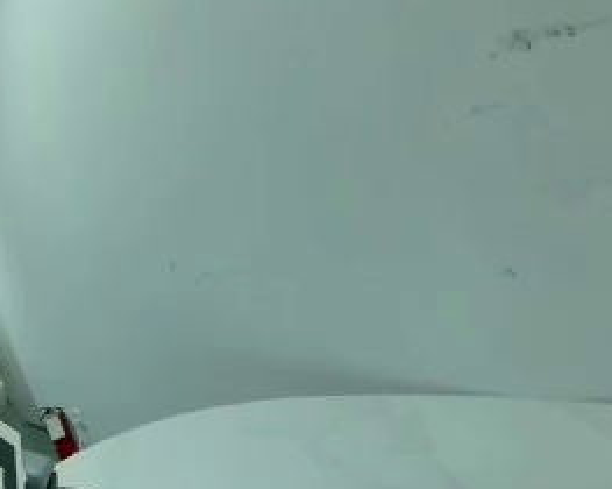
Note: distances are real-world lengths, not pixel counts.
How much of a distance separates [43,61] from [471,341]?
1.03m

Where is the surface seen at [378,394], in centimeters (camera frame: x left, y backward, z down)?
(-9.4, -41.4, 17.2)

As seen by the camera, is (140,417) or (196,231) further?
(140,417)

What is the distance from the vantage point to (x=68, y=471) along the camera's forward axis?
32.0 cm

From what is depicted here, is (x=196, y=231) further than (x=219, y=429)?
Yes

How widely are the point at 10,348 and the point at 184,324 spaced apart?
96.20 inches

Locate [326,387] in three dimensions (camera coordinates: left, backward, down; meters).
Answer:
(-0.036, -0.464, 0.187)

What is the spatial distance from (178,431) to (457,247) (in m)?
0.39

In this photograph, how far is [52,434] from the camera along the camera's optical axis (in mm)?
1346

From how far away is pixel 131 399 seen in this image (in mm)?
842

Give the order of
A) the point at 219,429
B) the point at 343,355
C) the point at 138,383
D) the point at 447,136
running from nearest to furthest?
the point at 447,136 → the point at 219,429 → the point at 343,355 → the point at 138,383

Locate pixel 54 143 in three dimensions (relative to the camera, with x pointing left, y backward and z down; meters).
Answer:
(0.602, -0.775, -0.302)

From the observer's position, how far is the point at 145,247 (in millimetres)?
644

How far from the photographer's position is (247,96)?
0.46 metres

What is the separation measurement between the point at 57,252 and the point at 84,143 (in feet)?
1.44

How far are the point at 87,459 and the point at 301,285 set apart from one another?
1.244 feet

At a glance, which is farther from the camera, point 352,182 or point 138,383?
point 138,383

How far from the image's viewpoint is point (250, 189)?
1.585 ft

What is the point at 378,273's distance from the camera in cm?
40.8

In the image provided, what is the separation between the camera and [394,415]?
0.36 meters

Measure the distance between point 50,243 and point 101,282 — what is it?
0.35 metres

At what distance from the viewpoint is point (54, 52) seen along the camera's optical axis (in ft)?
2.26

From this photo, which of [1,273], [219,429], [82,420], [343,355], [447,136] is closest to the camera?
[447,136]
